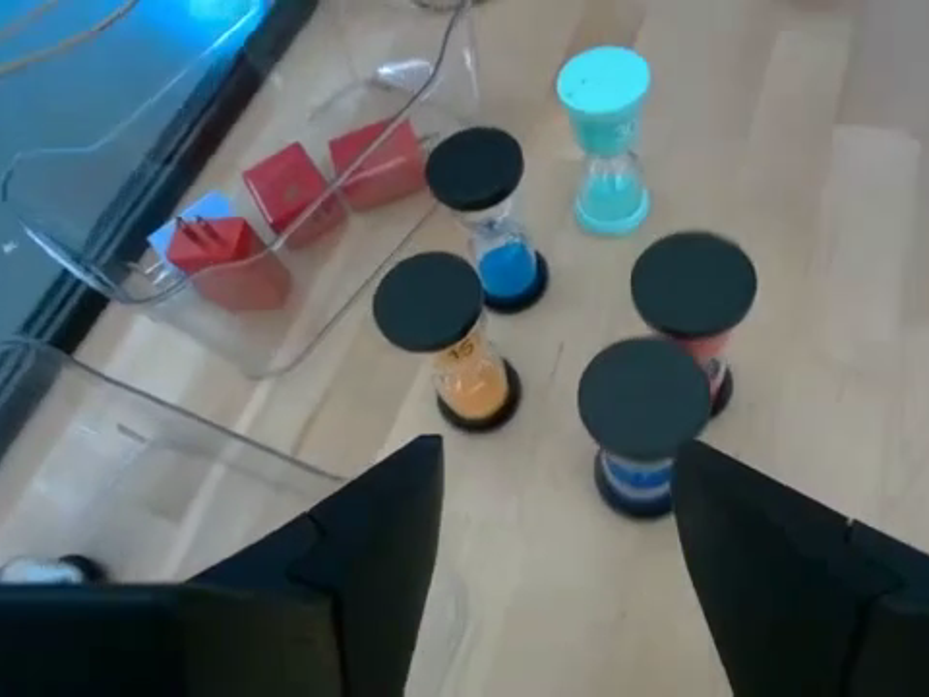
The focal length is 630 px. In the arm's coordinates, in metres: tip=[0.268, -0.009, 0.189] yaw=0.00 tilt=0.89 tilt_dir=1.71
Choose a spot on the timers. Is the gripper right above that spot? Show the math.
Timers: at (645, 415)
Going straight down, the gripper lands at: (595, 619)
Offset right in the picture ≈ 0.025 m
Offset up in the picture ≈ 0.053 m
Picture right, in the arm's axes = (cos(yaw), sin(yaw)) = (cos(0.00), sin(0.00)) = (1.000, 0.000)
Picture up, in the arm's axes = (-sin(yaw), cos(yaw)) = (0.000, 1.000)
Move = offset right × picture right + offset up × picture up = 0.025 × (1.000, 0.000) + 0.053 × (0.000, 1.000) = (0.025, 0.053) m
Goal = tip + move = (0.268, -0.009) + (0.025, 0.053) = (0.293, 0.044) m
Length of the move = √(0.025² + 0.053²) = 0.059 m
Lined up (within 0.02 m)? 0.059 ≥ 0.02, so no
